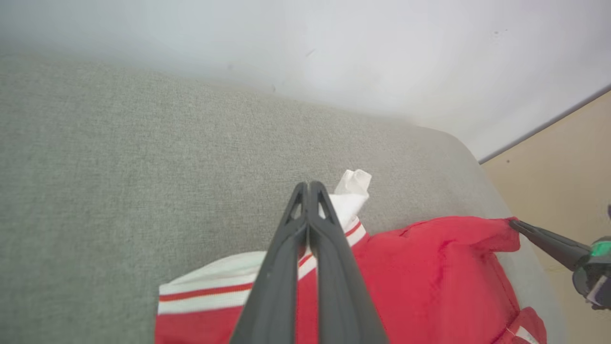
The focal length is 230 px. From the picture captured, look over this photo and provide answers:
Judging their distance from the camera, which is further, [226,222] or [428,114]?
[428,114]

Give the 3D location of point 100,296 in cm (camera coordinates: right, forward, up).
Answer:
(-11.7, 12.5, -6.6)

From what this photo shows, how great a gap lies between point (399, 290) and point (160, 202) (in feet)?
0.812

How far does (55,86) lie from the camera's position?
184mm

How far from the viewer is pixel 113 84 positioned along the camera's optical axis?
21.3 cm

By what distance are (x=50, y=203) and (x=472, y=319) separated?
1.365 feet

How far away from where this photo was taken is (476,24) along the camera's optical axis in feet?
1.492

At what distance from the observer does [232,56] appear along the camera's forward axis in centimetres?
37.6

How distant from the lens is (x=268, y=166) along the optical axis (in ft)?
0.796

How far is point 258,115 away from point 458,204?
14.45 inches

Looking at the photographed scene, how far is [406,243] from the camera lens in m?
0.279

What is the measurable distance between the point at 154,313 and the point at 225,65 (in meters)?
0.374

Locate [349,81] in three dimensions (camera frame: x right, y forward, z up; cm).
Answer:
(9.4, 50.1, 21.7)

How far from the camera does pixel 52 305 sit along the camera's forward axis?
0.113 m

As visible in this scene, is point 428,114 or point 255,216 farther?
point 428,114

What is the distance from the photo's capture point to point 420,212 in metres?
0.332

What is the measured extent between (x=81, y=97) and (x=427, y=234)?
397 mm

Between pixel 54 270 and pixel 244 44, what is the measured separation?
0.366 meters

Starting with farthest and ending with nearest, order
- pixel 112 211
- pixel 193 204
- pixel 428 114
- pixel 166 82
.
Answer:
pixel 428 114
pixel 166 82
pixel 193 204
pixel 112 211

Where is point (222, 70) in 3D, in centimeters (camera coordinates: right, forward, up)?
(-14.3, 39.0, 19.0)

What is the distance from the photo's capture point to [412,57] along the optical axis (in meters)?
0.494

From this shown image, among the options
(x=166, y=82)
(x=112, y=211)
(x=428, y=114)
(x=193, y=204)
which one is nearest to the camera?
(x=112, y=211)

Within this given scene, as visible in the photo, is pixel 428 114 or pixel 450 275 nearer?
pixel 450 275
